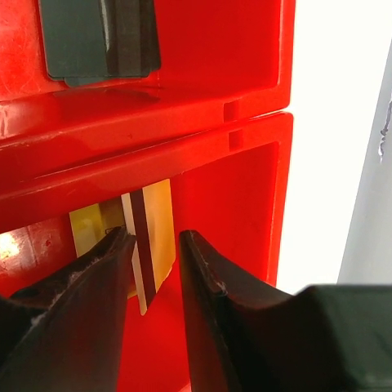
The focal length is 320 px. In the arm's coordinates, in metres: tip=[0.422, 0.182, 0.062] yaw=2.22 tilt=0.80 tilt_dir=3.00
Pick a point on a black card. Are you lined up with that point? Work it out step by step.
Black card: pixel (101, 37)
Going straight down, the gripper lands at: (151, 231)
Error right in the image ≈ -0.004 m
Error up in the image ≈ 0.086 m
Image right, in the arm's axes = (cos(yaw), sin(yaw)) = (cos(2.22), sin(2.22)) = (-0.605, 0.797)
Image up, in the arm's axes = (-sin(yaw), cos(yaw)) = (-0.797, -0.605)
Move = error right × image right + error up × image up = -0.004 × (-0.605, 0.797) + 0.086 × (-0.797, -0.605) = (-0.066, -0.055) m
Goal = tip + move = (0.422, 0.182) + (-0.066, -0.055) = (0.356, 0.127) m
Distance to move = √((-0.066)² + (-0.055)²) = 0.086 m
Lined up (within 0.02 m)? 0.086 ≥ 0.02, so no
